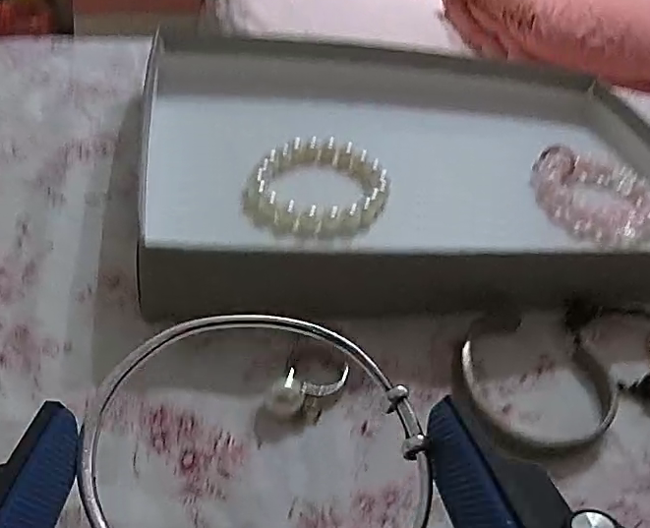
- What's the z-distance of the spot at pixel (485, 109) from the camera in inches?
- About 15.9 inches from the camera.
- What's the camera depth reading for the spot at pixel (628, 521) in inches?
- About 7.1 inches from the camera.
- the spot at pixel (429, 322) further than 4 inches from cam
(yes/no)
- Yes
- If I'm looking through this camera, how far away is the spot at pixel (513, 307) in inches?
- It's about 9.8 inches away.
